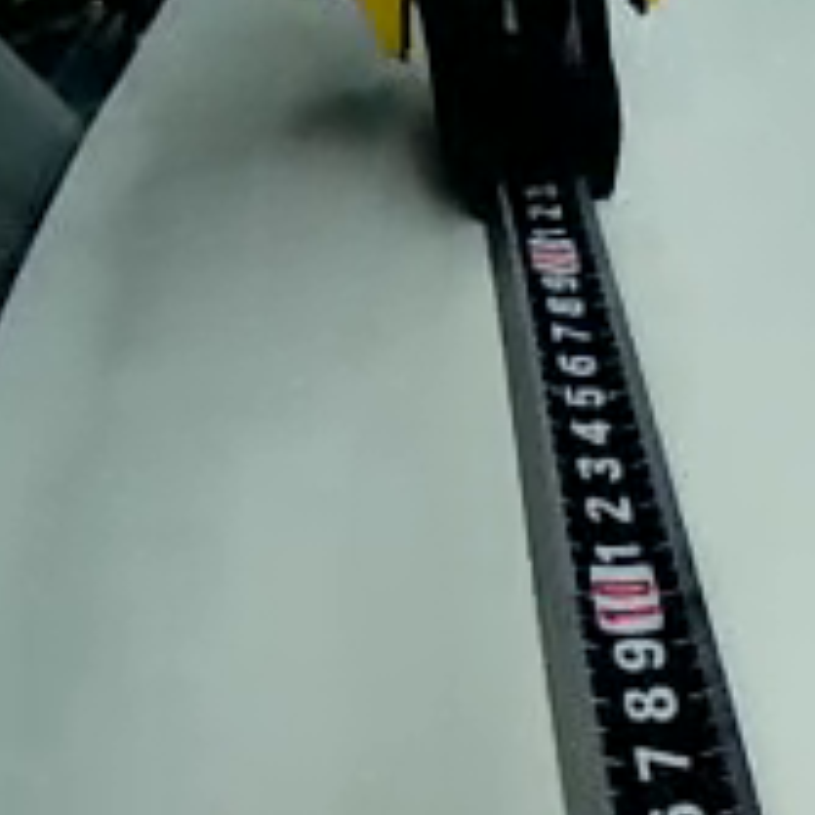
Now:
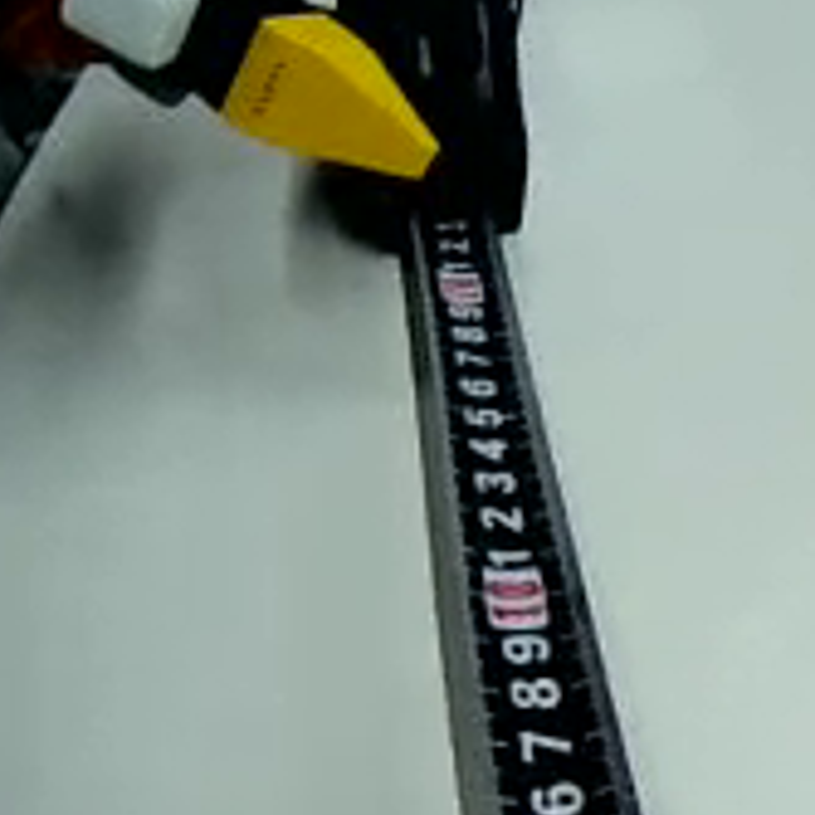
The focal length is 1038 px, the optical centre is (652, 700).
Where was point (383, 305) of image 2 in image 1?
[468, 275]
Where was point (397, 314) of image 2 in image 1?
[485, 285]
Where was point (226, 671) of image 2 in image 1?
[311, 672]
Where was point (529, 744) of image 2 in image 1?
[645, 760]
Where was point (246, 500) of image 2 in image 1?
[329, 486]
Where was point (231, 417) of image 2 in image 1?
[311, 396]
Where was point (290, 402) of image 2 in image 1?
[374, 381]
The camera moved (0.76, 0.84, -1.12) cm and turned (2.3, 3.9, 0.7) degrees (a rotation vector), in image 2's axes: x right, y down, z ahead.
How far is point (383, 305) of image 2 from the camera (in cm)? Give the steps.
Same point in image 1: (468, 275)
Lens distortion: too large to triangulate
Depth by eye ≈ 24.3 cm
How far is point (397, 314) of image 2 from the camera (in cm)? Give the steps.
Same point in image 1: (485, 285)
Lens distortion: too large to triangulate
Depth by eye ≈ 24.0 cm
